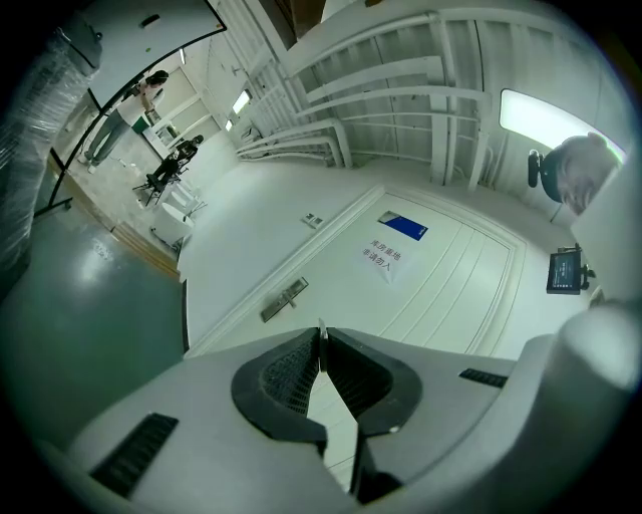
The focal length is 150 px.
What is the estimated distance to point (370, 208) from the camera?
3.291 feet

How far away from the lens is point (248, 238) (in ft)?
4.391

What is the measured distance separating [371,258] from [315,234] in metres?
0.410

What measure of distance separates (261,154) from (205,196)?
222.2 cm

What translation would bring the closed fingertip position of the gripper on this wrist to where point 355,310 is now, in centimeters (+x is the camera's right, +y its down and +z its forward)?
(15.1, 20.6, 54.6)

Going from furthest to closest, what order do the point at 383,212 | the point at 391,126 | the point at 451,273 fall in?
the point at 391,126
the point at 383,212
the point at 451,273

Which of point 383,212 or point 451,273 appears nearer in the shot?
point 451,273

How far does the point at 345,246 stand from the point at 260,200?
141.5 centimetres

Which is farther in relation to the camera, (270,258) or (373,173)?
(373,173)

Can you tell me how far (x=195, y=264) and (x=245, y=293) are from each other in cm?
116.3

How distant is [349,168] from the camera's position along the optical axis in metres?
1.437

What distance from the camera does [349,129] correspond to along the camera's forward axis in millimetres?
1406

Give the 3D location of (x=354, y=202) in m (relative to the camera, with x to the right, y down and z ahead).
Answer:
(0.249, -0.381, 1.065)

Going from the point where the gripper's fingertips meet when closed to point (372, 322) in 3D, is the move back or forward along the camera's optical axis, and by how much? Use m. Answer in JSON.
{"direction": "forward", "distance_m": 0.488}

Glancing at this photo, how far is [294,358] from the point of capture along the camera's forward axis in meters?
0.074

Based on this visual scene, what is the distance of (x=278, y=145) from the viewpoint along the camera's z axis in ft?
7.152

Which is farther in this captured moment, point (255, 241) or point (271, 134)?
point (271, 134)

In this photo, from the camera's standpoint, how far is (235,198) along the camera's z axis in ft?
7.517

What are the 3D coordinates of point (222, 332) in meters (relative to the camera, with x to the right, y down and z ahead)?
(-0.646, 0.518, 0.823)

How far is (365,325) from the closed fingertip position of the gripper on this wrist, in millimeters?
584

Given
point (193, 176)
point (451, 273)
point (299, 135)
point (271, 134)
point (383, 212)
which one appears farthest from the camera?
point (193, 176)

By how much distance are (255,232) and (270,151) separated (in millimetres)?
2379

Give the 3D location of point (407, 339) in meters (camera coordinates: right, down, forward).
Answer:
(0.348, 0.344, 0.508)

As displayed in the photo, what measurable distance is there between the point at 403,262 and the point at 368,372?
0.747 metres

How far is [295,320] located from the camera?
0.728 meters

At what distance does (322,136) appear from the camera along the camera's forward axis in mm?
1370

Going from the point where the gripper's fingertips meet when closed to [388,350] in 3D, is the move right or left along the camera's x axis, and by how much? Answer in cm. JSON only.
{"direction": "right", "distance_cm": 2.7}
